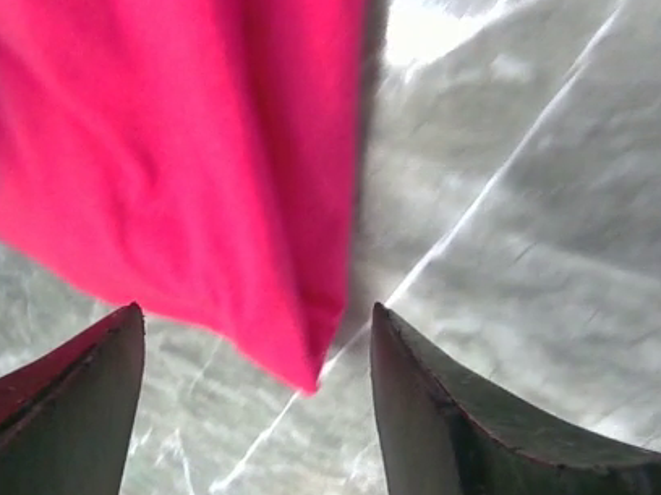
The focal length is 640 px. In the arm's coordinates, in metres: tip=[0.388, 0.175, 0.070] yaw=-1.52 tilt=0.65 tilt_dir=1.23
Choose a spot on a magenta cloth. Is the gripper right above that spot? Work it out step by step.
Magenta cloth: at (122, 34)
Going straight down, the gripper lands at: (372, 209)
Error right in the image ≈ -0.067 m
Error up in the image ≈ 0.046 m
Image right, in the arm's axes = (cos(yaw), sin(yaw)) = (cos(-1.52), sin(-1.52)) = (0.051, -0.999)
Image up, in the arm's axes = (-sin(yaw), cos(yaw)) = (0.999, 0.051)
Move = error right × image right + error up × image up = -0.067 × (0.051, -0.999) + 0.046 × (0.999, 0.051) = (0.043, 0.069) m
New position = tip + move = (0.388, 0.175) + (0.043, 0.069) = (0.431, 0.244) m
Length of the move = √(0.043² + 0.069²) = 0.081 m
Lined up (within 0.02 m)? 0.081 ≥ 0.02, so no
